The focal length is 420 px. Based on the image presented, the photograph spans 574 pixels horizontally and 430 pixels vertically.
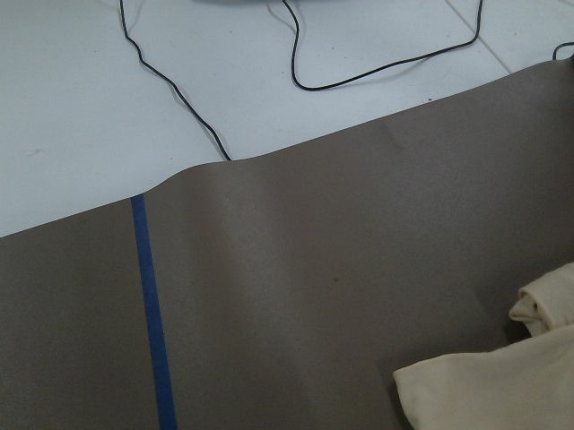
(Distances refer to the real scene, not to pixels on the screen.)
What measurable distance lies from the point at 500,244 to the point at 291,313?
142 millimetres

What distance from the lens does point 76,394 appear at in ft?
0.823

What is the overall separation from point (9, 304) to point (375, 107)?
39.4 centimetres

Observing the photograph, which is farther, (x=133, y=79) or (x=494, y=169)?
(x=133, y=79)

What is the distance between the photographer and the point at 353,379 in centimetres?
23.7

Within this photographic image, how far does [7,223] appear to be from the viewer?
1.494 feet

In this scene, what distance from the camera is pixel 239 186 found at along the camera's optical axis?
0.313m

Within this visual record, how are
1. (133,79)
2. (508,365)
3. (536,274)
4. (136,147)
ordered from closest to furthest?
(508,365), (536,274), (136,147), (133,79)

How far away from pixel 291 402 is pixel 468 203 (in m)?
0.173

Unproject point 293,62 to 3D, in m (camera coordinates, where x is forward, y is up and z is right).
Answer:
(0.530, 0.198, 0.008)

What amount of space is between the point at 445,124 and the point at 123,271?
261 mm

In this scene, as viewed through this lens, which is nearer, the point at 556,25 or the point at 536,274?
the point at 536,274

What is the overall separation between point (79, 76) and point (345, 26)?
0.366 metres

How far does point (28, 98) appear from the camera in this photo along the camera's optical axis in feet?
1.822

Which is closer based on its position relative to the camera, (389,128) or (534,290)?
(534,290)

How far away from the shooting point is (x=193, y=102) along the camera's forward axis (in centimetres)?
51.5

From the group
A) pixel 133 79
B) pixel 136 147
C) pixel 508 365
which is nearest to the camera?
pixel 508 365

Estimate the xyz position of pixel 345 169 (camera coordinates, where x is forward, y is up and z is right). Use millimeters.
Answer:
(310, 36, 43)

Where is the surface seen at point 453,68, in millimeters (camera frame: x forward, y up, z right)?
(493, 176, 196)

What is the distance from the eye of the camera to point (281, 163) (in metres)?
0.320

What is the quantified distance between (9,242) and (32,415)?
133 millimetres

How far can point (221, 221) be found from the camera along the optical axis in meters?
0.300

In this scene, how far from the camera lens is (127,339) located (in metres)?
0.265
